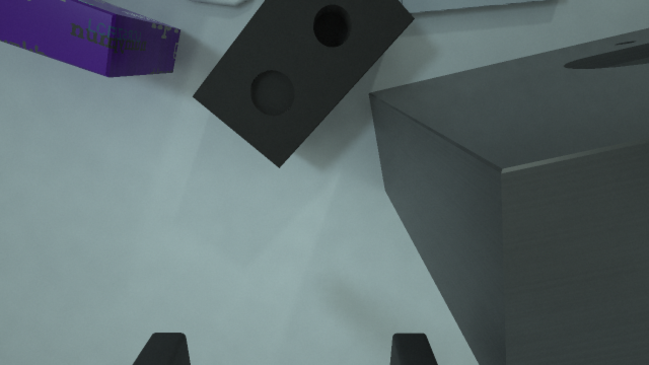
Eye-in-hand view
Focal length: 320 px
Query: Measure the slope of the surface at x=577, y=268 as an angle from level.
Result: About 0°
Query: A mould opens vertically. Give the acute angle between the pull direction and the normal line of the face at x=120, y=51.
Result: About 90°
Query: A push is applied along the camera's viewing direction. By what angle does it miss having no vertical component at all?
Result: About 69°
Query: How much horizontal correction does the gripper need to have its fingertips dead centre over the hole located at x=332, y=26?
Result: About 4.0 inches
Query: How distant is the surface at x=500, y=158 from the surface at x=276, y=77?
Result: About 4.0 inches
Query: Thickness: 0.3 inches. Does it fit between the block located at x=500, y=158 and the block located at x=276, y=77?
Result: Yes
